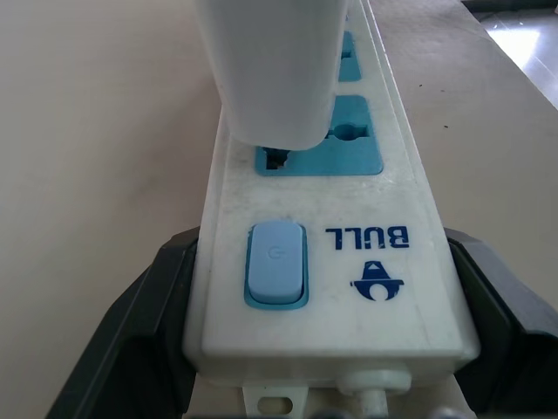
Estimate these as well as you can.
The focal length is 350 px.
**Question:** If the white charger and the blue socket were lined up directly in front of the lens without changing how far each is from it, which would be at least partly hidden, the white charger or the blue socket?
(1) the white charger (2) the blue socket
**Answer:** 2

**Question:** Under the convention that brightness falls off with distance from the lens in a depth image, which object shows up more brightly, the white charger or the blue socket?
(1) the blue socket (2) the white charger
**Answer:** 2

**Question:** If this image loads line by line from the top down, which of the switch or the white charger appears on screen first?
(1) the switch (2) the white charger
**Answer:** 2

